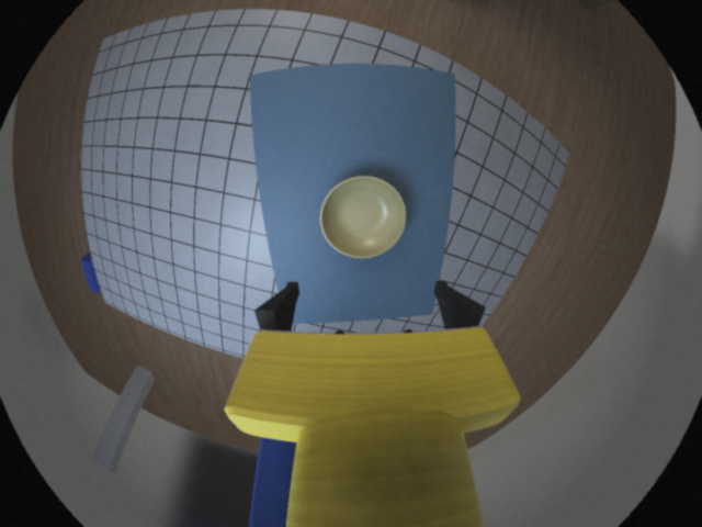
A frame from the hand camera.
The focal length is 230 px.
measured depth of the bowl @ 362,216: 375 millimetres
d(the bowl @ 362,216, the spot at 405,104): 196 millimetres
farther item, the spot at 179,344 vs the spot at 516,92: The spot at 179,344
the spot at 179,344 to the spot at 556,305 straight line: 3414 millimetres
